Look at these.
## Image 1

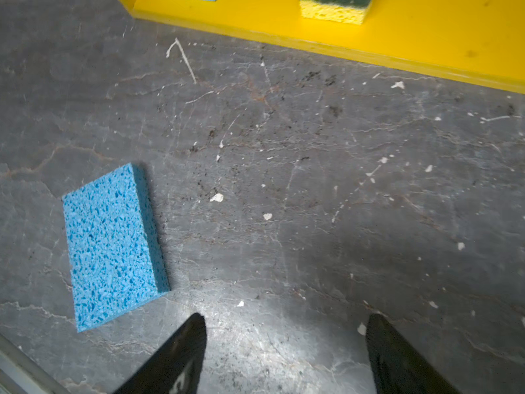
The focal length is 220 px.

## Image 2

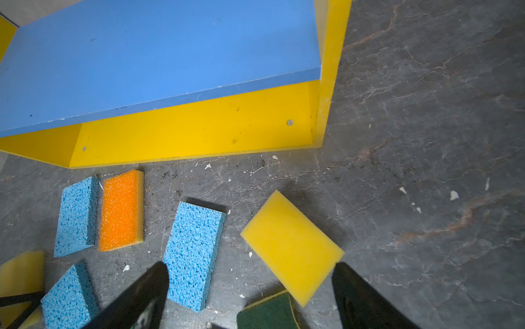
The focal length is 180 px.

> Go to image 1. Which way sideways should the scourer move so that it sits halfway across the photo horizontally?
left
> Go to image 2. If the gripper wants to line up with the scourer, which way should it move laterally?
left
